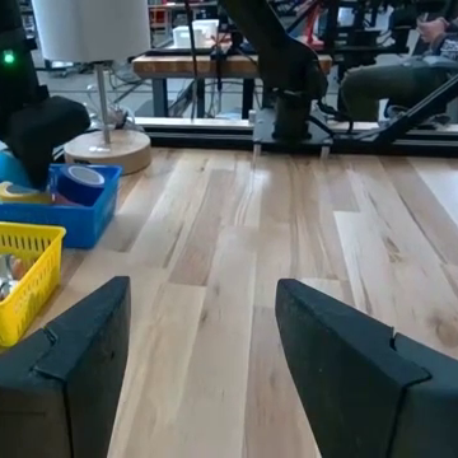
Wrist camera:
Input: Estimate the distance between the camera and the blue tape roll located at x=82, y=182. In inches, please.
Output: approx. 17.8 in
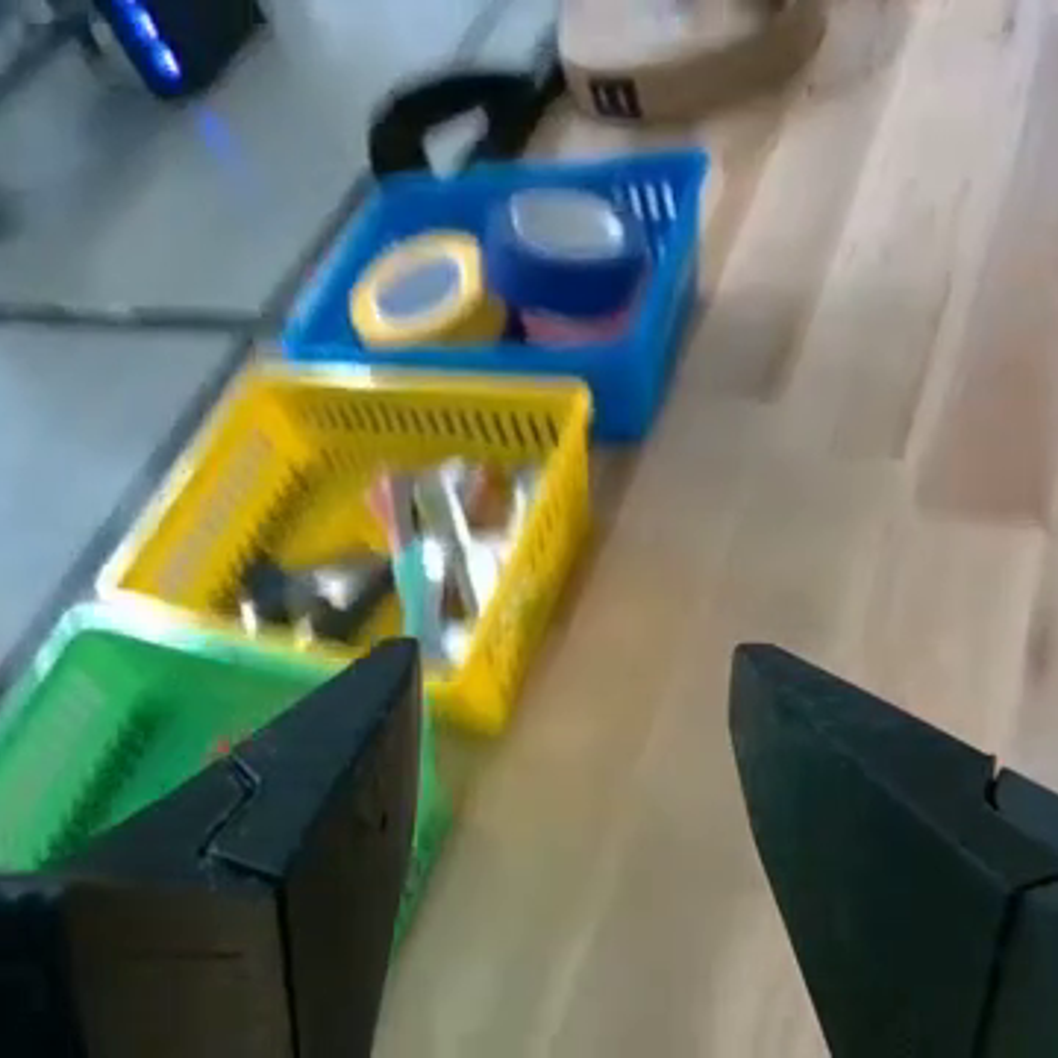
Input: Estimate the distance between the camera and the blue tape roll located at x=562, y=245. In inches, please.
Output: approx. 13.8 in
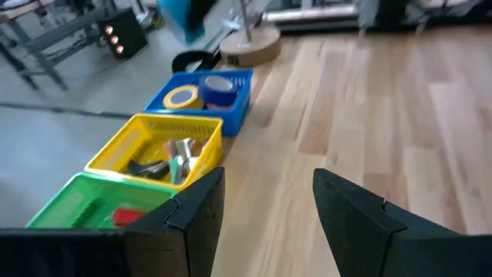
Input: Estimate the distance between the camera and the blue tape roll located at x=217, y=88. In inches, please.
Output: approx. 15.0 in
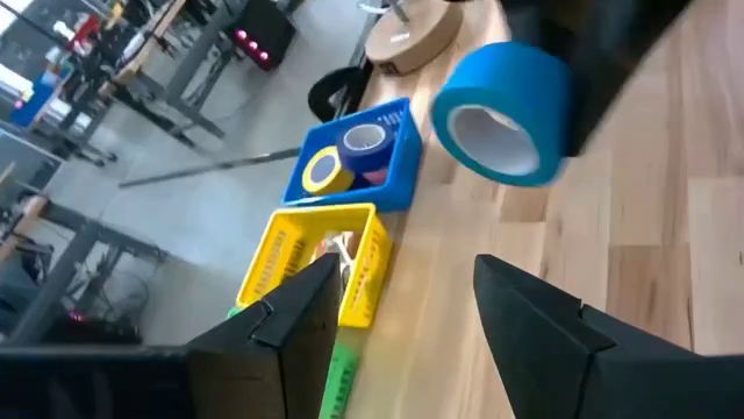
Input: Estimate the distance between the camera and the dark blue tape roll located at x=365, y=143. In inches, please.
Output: approx. 15.8 in
